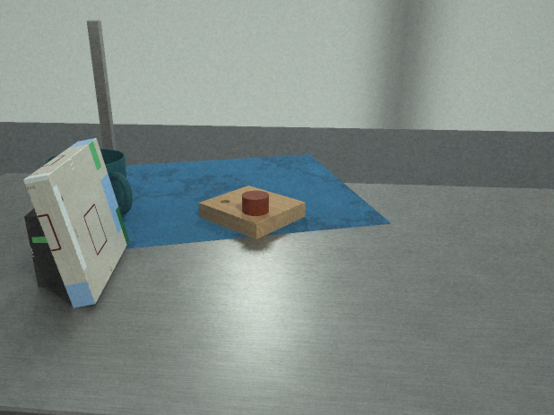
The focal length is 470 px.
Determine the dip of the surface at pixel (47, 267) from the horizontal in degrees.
90
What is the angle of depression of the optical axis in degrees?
21
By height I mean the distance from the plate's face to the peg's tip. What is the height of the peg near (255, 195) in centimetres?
2.2
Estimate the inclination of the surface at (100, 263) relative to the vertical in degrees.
10
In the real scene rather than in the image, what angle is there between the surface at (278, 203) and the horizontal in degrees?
0
